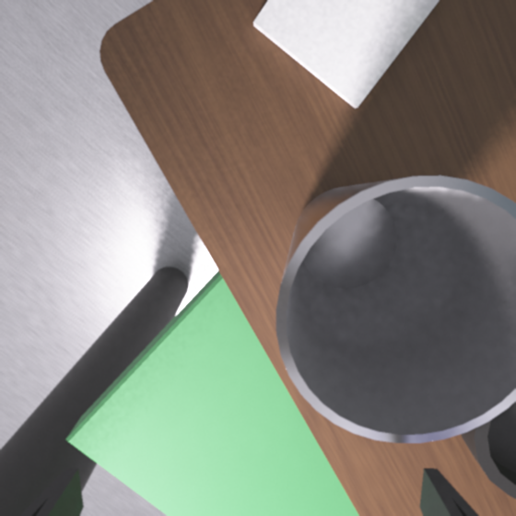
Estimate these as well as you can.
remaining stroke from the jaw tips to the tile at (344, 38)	12.4 centimeters
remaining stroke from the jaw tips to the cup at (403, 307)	8.6 centimeters
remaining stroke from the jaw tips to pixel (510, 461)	12.1 centimeters
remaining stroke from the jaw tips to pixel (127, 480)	12.6 centimeters
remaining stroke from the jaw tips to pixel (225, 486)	12.5 centimeters
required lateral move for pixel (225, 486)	Left
